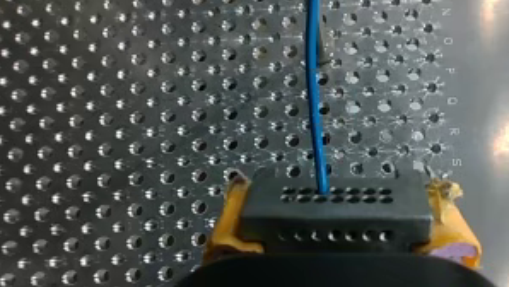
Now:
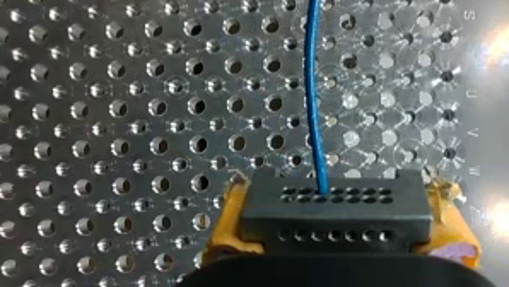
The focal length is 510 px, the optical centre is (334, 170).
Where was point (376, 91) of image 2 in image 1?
hidden
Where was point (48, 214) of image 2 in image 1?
out of view
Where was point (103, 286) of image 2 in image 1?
out of view
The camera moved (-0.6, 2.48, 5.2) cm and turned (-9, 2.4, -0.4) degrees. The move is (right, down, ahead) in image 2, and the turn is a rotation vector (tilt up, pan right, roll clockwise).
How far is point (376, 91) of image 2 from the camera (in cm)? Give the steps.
Match in image 1: hidden, so can't triangulate
Depth ≈ 26.7 cm
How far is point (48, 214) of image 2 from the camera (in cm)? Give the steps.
Match in image 1: out of view, so can't triangulate
Depth ≈ 26.6 cm
